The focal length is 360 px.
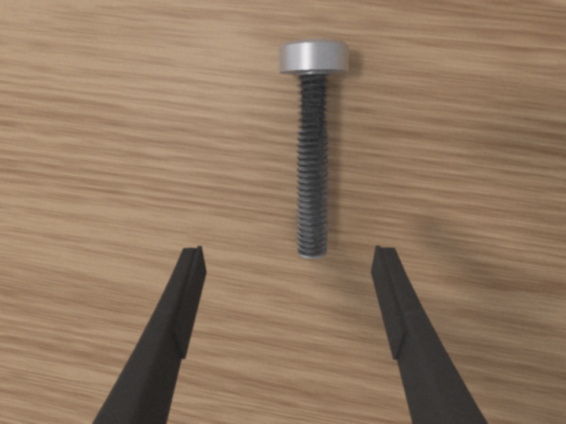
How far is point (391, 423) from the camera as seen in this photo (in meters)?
0.284

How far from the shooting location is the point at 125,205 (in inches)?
10.24

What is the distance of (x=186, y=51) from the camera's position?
8.81 inches

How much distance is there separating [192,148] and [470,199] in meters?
0.182

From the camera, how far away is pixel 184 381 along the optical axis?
0.984ft

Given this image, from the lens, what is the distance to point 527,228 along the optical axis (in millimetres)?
227

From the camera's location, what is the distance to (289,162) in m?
0.235

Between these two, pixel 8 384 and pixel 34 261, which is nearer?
pixel 34 261

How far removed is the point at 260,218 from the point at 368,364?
5.43 inches

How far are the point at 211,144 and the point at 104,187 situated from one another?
0.086 m

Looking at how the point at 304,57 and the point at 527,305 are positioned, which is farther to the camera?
the point at 527,305

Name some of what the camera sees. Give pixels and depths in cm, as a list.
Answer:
- bolt (312, 137): 20.3 cm

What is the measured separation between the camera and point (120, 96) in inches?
9.35

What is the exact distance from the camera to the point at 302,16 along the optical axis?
0.687 ft

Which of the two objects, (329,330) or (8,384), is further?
(8,384)

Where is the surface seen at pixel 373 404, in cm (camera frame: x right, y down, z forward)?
(7.0, 15.0, 28.1)

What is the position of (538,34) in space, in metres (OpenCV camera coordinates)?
(0.139, -0.097, 0.197)

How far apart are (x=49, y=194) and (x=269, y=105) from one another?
177 millimetres
